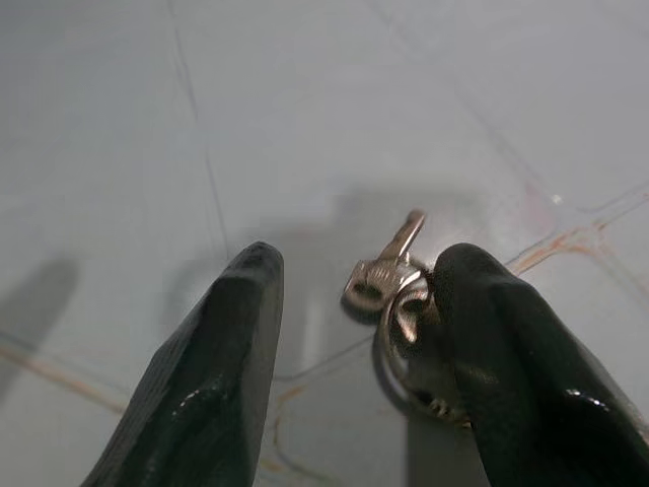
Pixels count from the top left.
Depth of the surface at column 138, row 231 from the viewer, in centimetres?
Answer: 13.1
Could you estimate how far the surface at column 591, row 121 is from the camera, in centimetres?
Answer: 15.2
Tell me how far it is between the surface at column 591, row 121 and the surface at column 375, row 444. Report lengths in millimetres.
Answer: 139
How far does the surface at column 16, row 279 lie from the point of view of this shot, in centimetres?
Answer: 12.4
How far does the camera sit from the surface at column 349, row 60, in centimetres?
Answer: 18.7
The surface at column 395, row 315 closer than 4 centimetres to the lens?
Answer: no
